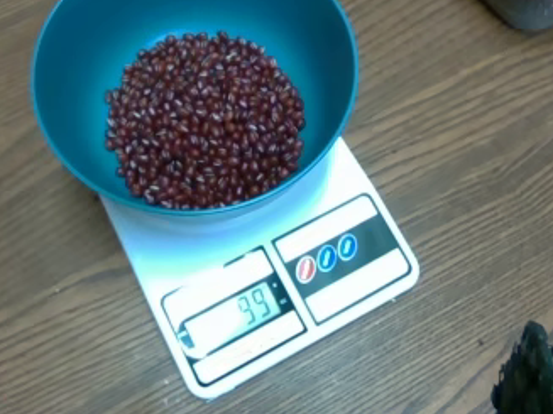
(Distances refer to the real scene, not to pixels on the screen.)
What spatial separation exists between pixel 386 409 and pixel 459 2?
0.996ft

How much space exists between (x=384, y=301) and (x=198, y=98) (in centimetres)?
16.4

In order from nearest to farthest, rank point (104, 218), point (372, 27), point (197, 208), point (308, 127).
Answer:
point (197, 208) < point (308, 127) < point (104, 218) < point (372, 27)

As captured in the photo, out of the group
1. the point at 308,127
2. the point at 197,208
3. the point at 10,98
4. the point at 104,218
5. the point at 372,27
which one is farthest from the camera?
the point at 372,27

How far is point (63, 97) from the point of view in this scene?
11.66 inches

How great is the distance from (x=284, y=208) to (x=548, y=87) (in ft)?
0.726

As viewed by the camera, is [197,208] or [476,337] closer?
[197,208]

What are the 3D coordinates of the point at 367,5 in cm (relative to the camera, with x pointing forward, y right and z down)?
(42.0, 7.0, -15.6)

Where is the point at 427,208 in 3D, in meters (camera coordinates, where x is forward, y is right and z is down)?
(0.367, 0.099, 0.001)

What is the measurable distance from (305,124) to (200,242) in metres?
0.095

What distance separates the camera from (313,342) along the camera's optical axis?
0.323 meters

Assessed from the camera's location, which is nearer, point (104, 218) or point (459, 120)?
point (104, 218)

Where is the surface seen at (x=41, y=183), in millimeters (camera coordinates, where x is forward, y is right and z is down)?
(361, -158, -16)

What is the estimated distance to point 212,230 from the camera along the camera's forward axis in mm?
333

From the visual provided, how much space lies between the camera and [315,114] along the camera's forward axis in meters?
0.328

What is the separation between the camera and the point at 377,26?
1.359ft

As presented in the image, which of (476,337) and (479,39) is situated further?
(479,39)

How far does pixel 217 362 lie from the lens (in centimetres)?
31.4

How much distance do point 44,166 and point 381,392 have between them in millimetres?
259

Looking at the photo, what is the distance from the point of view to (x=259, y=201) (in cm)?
25.8

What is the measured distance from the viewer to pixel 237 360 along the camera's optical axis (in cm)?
31.6

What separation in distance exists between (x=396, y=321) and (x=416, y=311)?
1.4 cm

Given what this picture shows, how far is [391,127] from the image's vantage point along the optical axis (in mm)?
386
